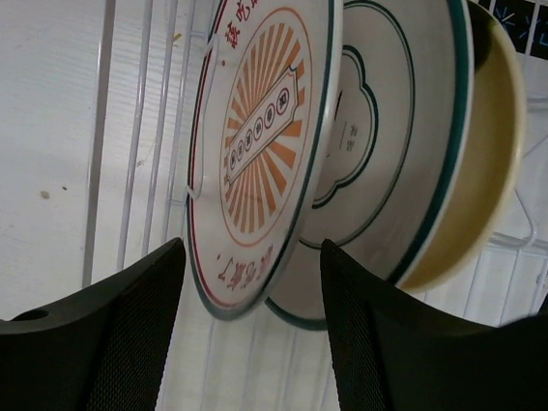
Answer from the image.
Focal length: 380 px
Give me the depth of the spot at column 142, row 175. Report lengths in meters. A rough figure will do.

About 0.27m

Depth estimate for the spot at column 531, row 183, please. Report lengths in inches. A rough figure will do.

About 11in

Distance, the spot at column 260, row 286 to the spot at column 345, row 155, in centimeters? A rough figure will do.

About 7cm

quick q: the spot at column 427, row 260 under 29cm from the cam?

Yes

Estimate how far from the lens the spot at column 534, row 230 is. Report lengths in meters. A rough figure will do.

About 0.29m

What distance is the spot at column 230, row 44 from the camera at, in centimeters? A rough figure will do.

About 21cm

